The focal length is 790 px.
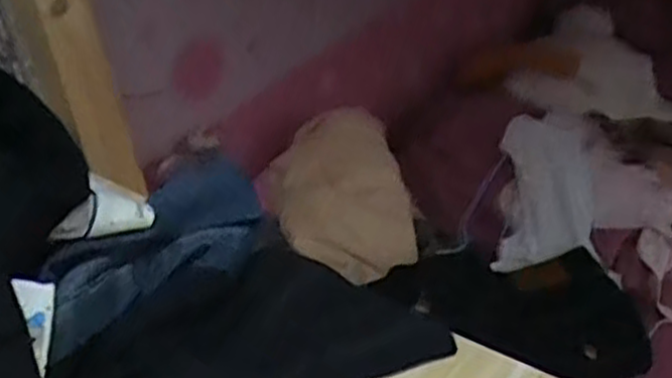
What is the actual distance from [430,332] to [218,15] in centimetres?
107.9

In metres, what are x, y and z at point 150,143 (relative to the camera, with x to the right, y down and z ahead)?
(-0.215, -0.053, 0.915)

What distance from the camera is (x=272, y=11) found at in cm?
137.2

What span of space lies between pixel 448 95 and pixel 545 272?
0.404 meters

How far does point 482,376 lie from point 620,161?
62.4 centimetres

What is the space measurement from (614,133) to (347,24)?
0.472m

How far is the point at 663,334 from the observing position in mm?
939

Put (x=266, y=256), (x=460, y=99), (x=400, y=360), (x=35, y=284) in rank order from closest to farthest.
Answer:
(x=35, y=284) → (x=400, y=360) → (x=266, y=256) → (x=460, y=99)

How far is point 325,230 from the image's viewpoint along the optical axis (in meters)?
0.877

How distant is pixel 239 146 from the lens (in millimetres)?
1572

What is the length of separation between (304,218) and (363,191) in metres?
0.126

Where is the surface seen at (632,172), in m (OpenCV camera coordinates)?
(0.383, -0.021, 1.013)

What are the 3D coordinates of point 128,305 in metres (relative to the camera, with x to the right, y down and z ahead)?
(-0.130, 0.073, 0.491)

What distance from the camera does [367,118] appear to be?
1.013 meters

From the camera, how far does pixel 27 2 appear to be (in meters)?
0.669

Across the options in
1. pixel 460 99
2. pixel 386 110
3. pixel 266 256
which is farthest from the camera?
pixel 386 110

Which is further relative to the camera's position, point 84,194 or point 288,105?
point 288,105

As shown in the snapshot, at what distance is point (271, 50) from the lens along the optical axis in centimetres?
141.9

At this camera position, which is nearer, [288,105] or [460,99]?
[460,99]

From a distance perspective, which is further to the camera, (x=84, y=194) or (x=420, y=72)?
(x=420, y=72)

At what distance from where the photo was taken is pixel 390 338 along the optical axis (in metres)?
0.497

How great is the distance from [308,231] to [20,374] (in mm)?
502

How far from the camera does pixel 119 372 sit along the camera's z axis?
450mm
